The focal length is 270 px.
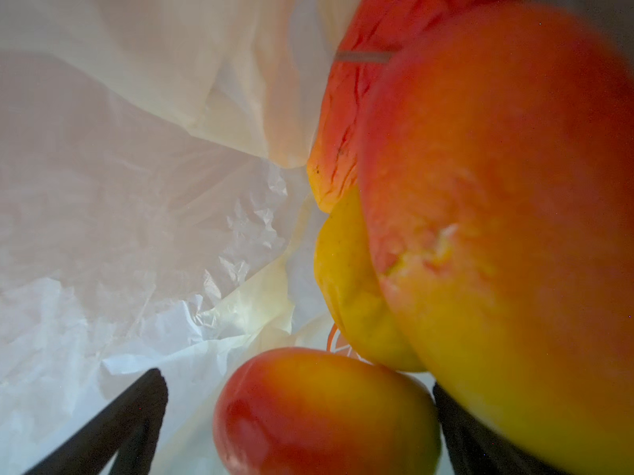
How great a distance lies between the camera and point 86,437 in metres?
0.062

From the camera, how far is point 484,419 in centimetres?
6.5

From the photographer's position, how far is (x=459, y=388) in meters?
0.063

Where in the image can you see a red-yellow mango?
(324, 411)

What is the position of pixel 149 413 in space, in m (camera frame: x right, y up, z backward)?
(-0.053, -0.052, -0.083)

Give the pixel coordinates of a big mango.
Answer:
[529, 206]

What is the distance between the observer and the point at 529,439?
0.192ft

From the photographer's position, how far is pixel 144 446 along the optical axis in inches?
3.17

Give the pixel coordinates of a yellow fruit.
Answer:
(348, 288)

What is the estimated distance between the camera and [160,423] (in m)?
0.089

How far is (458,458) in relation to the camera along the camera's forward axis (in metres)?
0.086

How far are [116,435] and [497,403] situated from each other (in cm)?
9.2

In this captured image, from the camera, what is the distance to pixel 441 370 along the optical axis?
0.065 m

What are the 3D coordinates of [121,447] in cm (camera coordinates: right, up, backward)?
(-5.3, -5.3, -7.1)
